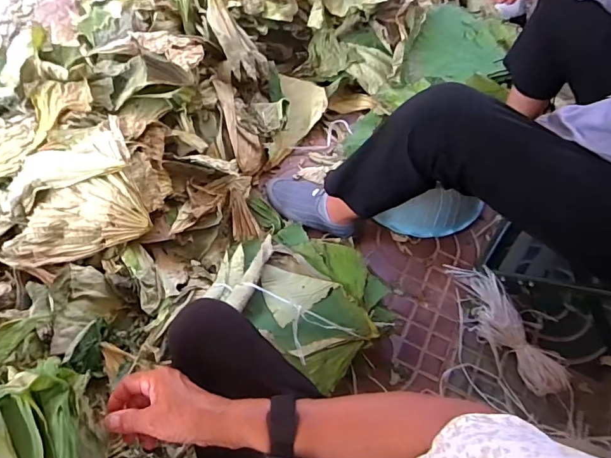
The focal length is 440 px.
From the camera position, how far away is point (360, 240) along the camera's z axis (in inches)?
43.79

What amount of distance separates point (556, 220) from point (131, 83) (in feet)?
3.107

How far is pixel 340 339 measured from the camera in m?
0.859

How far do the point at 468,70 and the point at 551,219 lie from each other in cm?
67.6

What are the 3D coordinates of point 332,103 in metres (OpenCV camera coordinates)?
(0.077, -0.384, 1.364)

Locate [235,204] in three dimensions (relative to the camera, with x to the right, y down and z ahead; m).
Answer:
(-0.167, -0.056, 1.023)

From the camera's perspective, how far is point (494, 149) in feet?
2.216

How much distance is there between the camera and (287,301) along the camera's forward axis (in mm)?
889

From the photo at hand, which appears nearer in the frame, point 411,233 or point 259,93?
point 411,233

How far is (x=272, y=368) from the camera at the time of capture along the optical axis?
19.04 inches

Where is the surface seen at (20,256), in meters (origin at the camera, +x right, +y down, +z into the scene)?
(-0.536, 0.052, 0.781)

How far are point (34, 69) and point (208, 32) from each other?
456 millimetres

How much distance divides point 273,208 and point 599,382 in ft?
2.592

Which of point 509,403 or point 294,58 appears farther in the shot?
point 294,58

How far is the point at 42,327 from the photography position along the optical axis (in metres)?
0.717

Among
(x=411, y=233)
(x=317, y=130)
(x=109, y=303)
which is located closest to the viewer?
(x=109, y=303)

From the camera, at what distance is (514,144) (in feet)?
2.187

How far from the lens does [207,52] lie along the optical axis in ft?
3.899

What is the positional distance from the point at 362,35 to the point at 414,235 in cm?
65.9

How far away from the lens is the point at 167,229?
0.958 metres

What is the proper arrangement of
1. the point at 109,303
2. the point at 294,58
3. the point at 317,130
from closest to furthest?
the point at 109,303 → the point at 317,130 → the point at 294,58

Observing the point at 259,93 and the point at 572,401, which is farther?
the point at 259,93

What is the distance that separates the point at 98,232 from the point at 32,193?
0.556 ft
